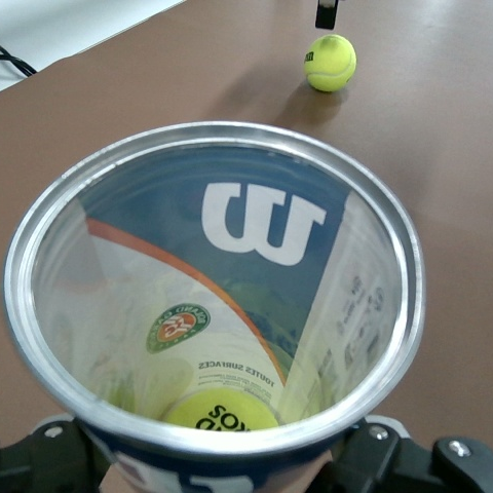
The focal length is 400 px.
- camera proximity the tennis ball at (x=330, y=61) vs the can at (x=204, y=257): The can
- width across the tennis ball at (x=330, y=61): 63mm
